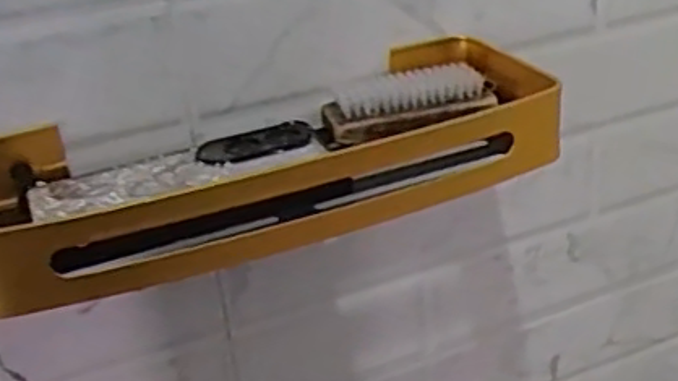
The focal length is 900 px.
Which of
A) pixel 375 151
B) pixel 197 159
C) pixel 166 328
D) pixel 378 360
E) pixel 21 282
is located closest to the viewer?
pixel 21 282

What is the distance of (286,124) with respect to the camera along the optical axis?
0.550 metres

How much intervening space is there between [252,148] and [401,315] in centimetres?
20.3

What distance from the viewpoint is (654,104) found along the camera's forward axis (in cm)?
69.3

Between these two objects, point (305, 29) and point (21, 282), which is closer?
point (21, 282)

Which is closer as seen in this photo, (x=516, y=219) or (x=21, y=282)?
(x=21, y=282)

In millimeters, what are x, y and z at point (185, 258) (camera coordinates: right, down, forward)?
(-73, 32, 432)

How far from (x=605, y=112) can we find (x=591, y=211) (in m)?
0.081

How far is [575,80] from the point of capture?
65.5cm

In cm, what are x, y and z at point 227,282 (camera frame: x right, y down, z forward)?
(-7.3, 6.1, 59.6)

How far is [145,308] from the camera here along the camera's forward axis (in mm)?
575

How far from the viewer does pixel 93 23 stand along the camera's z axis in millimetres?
538

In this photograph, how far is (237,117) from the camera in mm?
564

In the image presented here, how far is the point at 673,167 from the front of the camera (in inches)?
28.48

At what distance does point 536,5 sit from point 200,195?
0.988ft

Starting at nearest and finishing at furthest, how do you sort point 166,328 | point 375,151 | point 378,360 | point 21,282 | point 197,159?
point 21,282 < point 375,151 < point 197,159 < point 166,328 < point 378,360

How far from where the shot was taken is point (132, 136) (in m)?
0.531

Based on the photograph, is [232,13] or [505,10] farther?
[505,10]

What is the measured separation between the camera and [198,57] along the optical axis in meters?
0.541

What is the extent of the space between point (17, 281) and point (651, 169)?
0.501m

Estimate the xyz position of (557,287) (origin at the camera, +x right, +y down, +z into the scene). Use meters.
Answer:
(0.176, 0.078, 0.719)

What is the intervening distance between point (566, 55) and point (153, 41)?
29.3 centimetres

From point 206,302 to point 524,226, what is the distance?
9.73 inches
